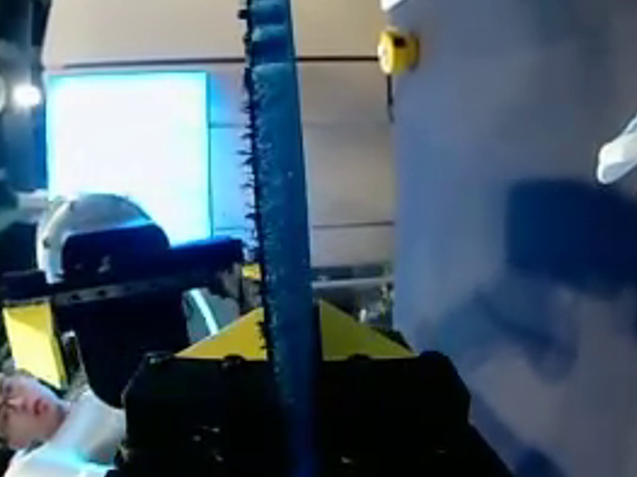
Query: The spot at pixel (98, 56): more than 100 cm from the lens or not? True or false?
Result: true
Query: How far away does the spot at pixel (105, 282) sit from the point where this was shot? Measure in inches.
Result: Looks like 10.0 in.
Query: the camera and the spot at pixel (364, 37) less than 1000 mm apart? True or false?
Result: false
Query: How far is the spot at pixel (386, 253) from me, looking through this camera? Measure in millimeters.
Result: It's roughly 2388 mm from the lens.
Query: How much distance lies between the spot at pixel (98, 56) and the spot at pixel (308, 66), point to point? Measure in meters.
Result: Around 0.871 m, point to point.
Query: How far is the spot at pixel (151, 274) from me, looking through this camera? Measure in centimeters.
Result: Roughly 26.5 cm.
